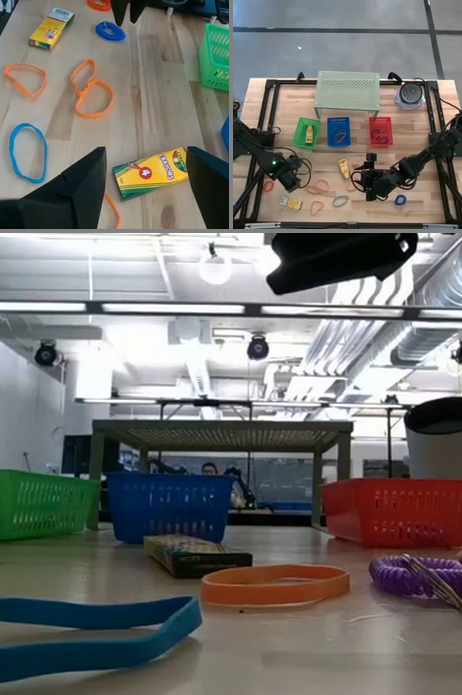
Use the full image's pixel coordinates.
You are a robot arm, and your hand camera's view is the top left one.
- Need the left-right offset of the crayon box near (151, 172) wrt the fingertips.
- 1.4 cm to the right
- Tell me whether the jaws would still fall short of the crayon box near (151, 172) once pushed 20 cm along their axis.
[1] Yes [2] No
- [2] No
